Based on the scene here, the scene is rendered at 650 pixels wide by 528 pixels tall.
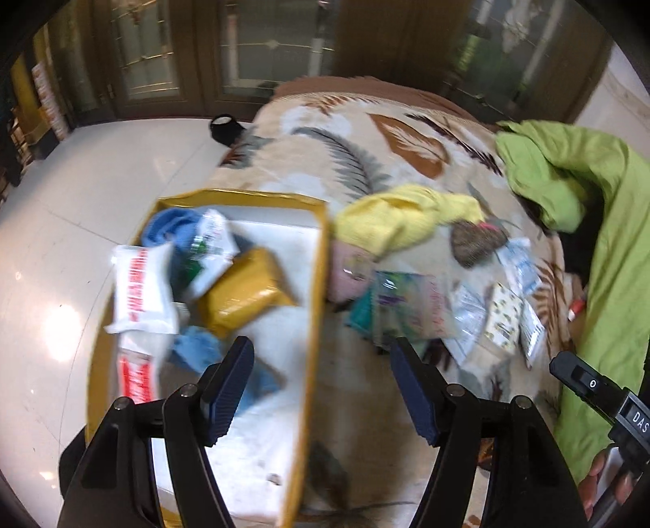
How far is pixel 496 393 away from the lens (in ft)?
0.673

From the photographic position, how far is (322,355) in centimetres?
20.4

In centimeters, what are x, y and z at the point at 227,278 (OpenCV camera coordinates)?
(-7.7, 0.2, 19.2)

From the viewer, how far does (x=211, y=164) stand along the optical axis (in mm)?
851

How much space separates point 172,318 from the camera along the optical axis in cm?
14.8

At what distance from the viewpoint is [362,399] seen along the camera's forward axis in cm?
19.2

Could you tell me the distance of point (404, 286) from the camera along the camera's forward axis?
212 mm

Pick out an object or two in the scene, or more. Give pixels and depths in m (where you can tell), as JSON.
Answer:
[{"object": "yellow cloth", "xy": [398, 219], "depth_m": 0.205}, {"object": "gold-rimmed box", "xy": [313, 284]}, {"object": "mustard-yellow packet", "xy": [243, 295], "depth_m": 0.181}, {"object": "blue towel", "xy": [166, 226], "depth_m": 0.205}, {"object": "leaf-patterned bed cover", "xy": [349, 154], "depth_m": 0.307}, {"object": "green blanket", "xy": [609, 228]}]

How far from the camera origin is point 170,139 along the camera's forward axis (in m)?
0.920

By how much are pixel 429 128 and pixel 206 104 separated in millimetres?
1135

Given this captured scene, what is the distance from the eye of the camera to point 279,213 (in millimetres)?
228

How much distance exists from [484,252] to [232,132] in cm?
98.5

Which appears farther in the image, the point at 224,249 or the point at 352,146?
the point at 352,146

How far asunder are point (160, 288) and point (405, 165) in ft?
1.058

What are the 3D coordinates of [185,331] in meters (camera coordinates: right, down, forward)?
(-0.095, 0.039, 0.152)

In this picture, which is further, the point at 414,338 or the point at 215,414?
the point at 414,338

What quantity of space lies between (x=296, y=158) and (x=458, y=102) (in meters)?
0.851

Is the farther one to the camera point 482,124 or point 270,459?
point 482,124
